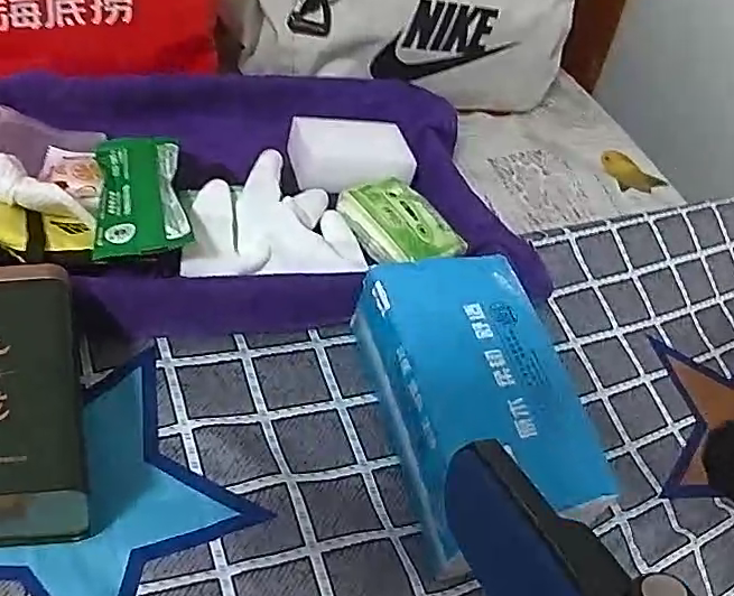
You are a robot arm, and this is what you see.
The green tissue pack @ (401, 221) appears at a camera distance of 0.423 meters.
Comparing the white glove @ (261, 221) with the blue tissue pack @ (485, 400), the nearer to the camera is the blue tissue pack.
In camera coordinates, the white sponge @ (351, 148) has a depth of 0.463 meters.
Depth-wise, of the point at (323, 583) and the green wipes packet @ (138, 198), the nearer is the point at (323, 583).
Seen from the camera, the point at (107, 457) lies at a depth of 0.314 meters.
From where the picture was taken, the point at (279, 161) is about 0.434 meters away.
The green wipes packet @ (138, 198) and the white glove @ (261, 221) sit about 0.073 meters from each other.
